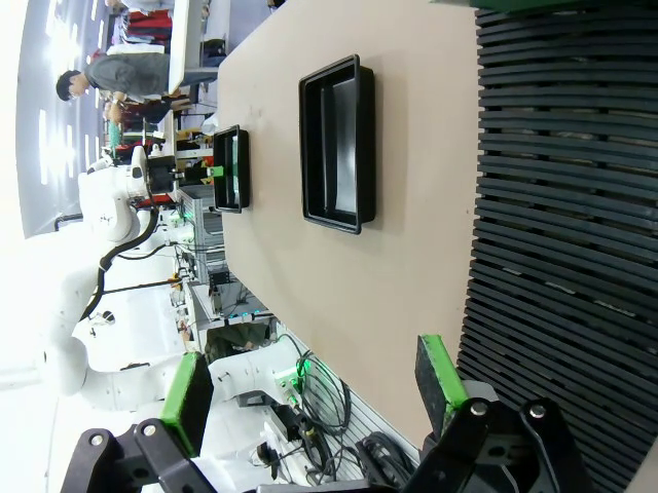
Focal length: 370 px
depth check: the rack at (x=567, y=204) beyond the spot at pixel (x=412, y=264)? (Y/N)
Answer:
N
How far from the spot at pixel (x=365, y=154) is the rack at (x=567, y=204) in inches? A rough figure will do.
Answer:
9 inches
The spot at pixel (x=231, y=243) and the spot at pixel (x=154, y=277): which of them is farther from the lens?
Answer:
the spot at pixel (x=154, y=277)
Which one is more distant from the lens: the spot at pixel (x=68, y=14) or the spot at pixel (x=557, y=390)?
Answer:
the spot at pixel (x=68, y=14)
Find the depth of the spot at pixel (x=365, y=154). [inches] A rough figure will do.
Answer:
15 inches
